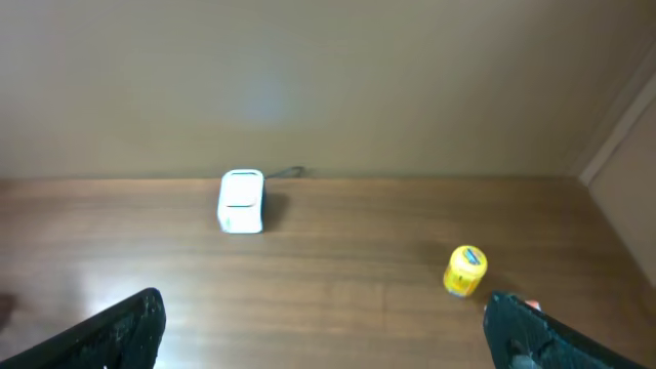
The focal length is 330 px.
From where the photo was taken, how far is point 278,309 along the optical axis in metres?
0.620

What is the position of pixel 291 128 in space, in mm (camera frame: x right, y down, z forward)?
(-77, -127, 771)

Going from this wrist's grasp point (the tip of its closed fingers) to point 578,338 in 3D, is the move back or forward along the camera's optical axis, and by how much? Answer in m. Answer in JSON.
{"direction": "back", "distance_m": 0.029}

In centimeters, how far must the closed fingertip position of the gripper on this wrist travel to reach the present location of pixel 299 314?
55.7

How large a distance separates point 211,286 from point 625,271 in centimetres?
81.1

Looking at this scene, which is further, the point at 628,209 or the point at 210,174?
the point at 210,174

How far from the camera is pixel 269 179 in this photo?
87.4cm

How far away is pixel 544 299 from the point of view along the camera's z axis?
608 mm

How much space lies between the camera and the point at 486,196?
79.9 cm

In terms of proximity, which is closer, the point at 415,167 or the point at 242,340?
the point at 242,340

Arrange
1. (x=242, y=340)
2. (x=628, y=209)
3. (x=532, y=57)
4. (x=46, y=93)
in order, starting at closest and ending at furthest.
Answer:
(x=242, y=340), (x=532, y=57), (x=628, y=209), (x=46, y=93)

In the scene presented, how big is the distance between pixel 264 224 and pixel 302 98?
0.297m

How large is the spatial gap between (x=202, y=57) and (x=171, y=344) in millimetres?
541

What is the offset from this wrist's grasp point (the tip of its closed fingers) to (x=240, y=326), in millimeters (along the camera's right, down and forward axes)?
(-153, 224, 505)

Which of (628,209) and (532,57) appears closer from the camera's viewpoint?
(532,57)

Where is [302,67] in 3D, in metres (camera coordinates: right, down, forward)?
(-0.044, -0.232, 0.664)

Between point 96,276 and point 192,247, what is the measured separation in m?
0.197

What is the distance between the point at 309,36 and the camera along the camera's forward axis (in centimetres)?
62.0

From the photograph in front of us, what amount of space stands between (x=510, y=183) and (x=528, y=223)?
0.127 m

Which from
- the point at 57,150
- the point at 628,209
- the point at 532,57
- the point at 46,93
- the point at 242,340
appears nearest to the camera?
the point at 242,340

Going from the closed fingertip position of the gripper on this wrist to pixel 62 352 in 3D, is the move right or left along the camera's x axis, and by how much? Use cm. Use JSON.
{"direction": "left", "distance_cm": 4.8}

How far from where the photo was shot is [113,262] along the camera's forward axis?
710mm

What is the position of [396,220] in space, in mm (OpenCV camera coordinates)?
(162, 85, 757)

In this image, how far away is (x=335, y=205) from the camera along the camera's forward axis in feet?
2.622

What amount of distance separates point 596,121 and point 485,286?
44.2 centimetres

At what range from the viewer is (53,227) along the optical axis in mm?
792

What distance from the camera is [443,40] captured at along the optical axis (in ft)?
2.006
